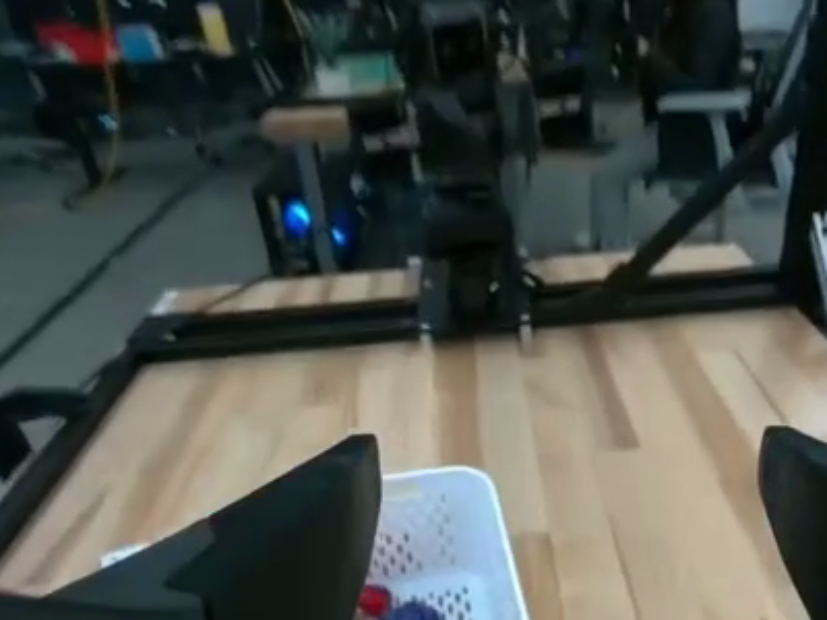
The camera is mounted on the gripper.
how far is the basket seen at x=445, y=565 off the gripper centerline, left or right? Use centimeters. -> Just about 5.4 cm to the left.
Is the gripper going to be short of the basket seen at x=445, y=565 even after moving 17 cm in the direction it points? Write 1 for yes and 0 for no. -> 1
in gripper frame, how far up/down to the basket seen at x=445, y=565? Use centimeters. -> Shift 25.3 cm down.
